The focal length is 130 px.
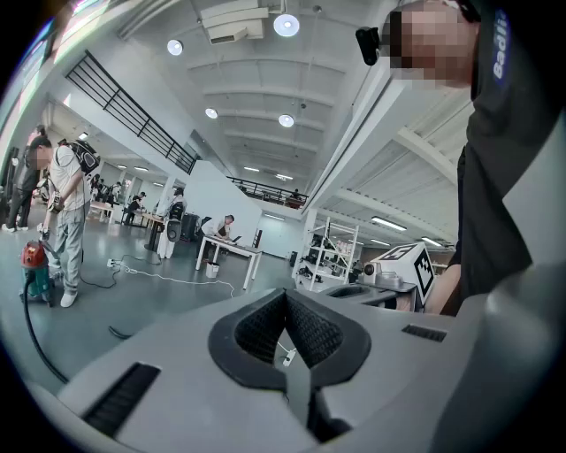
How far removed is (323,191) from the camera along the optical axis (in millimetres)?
2684

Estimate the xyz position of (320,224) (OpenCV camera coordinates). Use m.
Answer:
(1.535, -0.003, 5.167)

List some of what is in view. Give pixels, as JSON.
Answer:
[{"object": "floor", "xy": [133, 304]}]

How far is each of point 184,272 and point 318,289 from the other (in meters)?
2.544

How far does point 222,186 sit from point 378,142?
535.8 centimetres

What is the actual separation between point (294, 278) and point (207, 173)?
544.0 centimetres

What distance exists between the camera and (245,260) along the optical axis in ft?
14.982

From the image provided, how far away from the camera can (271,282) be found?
122.05 inches

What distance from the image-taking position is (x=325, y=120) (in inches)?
148.55

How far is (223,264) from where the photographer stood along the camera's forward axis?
3.327m

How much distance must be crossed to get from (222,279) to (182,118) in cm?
617.0

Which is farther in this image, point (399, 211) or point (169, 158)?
point (169, 158)

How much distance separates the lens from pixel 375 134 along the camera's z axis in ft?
3.379

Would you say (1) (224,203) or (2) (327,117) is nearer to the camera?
(2) (327,117)

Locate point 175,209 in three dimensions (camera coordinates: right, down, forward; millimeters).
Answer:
(-2110, -300, 2227)

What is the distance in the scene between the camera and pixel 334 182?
85.06 inches

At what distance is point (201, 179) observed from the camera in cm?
510.8

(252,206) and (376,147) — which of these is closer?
(376,147)
